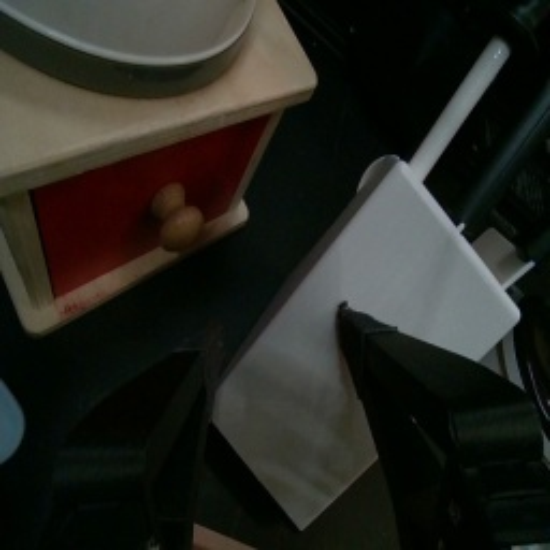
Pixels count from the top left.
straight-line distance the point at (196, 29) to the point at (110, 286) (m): 0.12
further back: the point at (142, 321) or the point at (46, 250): point at (142, 321)
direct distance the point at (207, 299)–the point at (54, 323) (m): 0.09
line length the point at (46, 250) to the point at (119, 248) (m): 0.04
